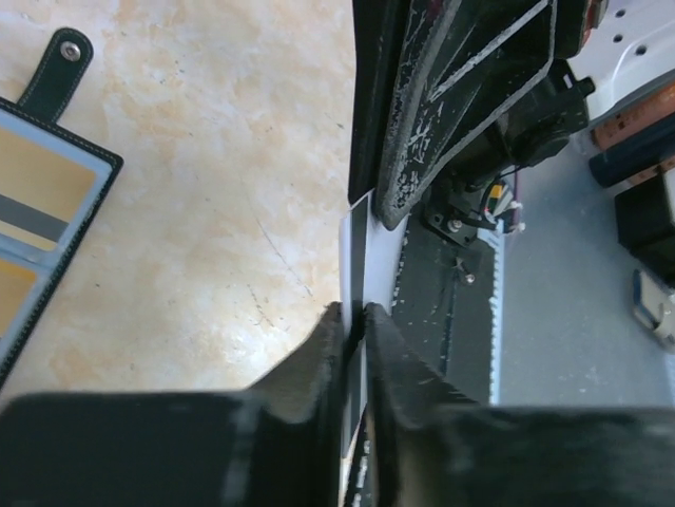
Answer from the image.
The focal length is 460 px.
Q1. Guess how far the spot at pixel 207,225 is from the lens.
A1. 30.5 centimetres

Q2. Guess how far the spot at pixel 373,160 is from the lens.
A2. 12.4 centimetres

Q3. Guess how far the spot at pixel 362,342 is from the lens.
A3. 13.9 centimetres

